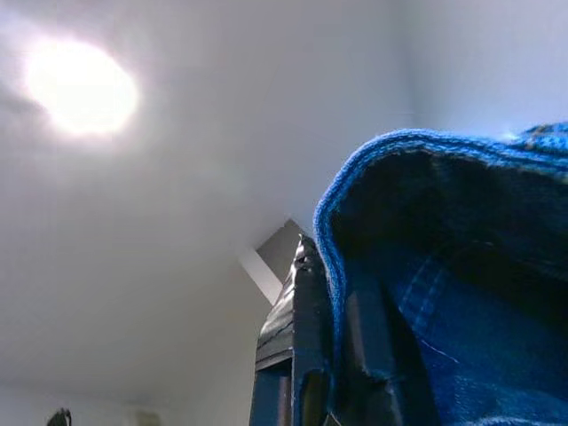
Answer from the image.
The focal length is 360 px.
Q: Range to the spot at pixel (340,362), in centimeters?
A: 7 cm
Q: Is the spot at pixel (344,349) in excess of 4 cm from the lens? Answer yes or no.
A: Yes
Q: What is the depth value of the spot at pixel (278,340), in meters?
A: 0.08 m
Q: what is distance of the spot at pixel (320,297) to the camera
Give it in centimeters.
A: 8 cm
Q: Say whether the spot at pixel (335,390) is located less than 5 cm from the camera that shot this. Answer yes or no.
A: No
